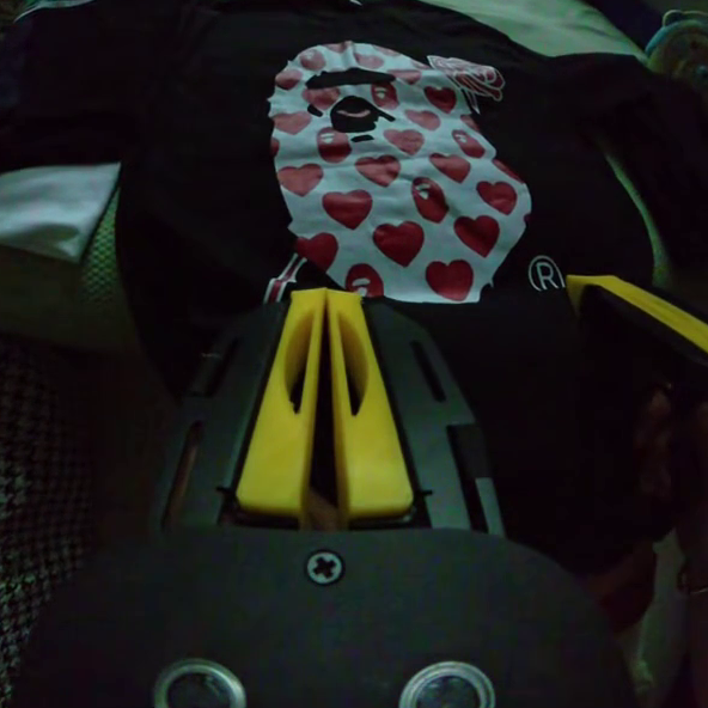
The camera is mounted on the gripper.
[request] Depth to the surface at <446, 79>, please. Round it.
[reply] About 28 centimeters from the camera.
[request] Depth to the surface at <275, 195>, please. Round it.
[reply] About 23 centimeters from the camera.
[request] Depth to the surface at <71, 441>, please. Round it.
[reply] About 43 centimeters from the camera.
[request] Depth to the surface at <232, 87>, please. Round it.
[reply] About 24 centimeters from the camera.
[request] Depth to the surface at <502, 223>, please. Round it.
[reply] About 25 centimeters from the camera.
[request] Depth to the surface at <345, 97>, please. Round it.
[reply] About 26 centimeters from the camera.
